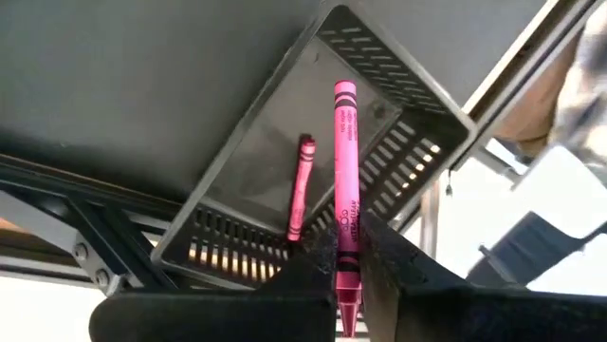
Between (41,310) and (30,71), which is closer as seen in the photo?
(30,71)

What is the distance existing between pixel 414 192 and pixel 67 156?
0.204 metres

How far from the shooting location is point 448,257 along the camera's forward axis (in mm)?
236

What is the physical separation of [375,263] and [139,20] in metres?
0.158

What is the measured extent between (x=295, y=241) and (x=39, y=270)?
16.5 centimetres

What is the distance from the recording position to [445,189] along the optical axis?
24.8cm

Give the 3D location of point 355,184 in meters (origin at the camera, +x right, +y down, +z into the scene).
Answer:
(0.018, 0.004, 0.113)

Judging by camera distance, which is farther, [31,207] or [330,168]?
[330,168]

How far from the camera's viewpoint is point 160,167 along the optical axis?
0.193 metres

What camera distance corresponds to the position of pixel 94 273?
15.5 cm

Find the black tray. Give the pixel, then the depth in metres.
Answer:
(374, 81), 0.188 metres

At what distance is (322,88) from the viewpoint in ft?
0.620

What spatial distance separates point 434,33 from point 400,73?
0.064 m

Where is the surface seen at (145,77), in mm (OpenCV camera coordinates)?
(-87, -52, 165)

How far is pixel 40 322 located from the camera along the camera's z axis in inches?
8.62

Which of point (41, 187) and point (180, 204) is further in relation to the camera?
point (180, 204)

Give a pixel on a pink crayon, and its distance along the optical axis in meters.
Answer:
[345,180], 0.113 meters

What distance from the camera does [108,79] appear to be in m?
0.161

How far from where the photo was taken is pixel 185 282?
0.560ft
